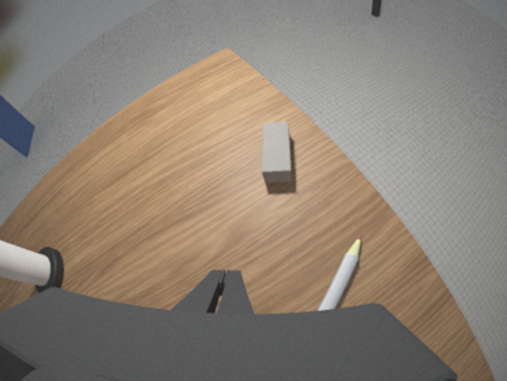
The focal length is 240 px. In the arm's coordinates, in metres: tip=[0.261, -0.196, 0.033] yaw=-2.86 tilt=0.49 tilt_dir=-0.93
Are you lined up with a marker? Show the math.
Marker: pixel (341, 278)
Where the gripper would land: (255, 283)
Gap right in the image ≈ 0.091 m
Gap up in the image ≈ 0.000 m
Image right, in the arm's axes = (cos(yaw), sin(yaw)) = (cos(-2.86), sin(-2.86)) = (-0.961, -0.278)
Image up, in the arm's axes = (-sin(yaw), cos(yaw)) = (0.278, -0.961)
Move = gap right × image right + gap up × image up = 0.091 × (-0.961, -0.278) + 0.000 × (0.278, -0.961) = (-0.087, -0.025) m
Goal = tip + move = (0.261, -0.196) + (-0.087, -0.025) = (0.174, -0.221) m
Length of the move = √((-0.087)² + (-0.025)²) = 0.091 m
Lined up (within 0.02 m)? 0.091 ≥ 0.02, so no
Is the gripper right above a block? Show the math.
Block: pixel (276, 153)
Where the gripper would land: (255, 283)
Gap right in the image ≈ 0.032 m
Gap up in the image ≈ 0.145 m
Image right, in the arm's axes = (cos(yaw), sin(yaw)) = (cos(-2.86), sin(-2.86)) = (-0.961, -0.278)
Image up, in the arm's axes = (-sin(yaw), cos(yaw)) = (0.278, -0.961)
Move = gap right × image right + gap up × image up = 0.032 × (-0.961, -0.278) + 0.145 × (0.278, -0.961) = (0.010, -0.148) m
Goal = tip + move = (0.261, -0.196) + (0.010, -0.148) = (0.271, -0.344) m
Length of the move = √(0.010² + (-0.148)²) = 0.148 m
Lined up (within 0.02 m)? 0.148 ≥ 0.02, so no
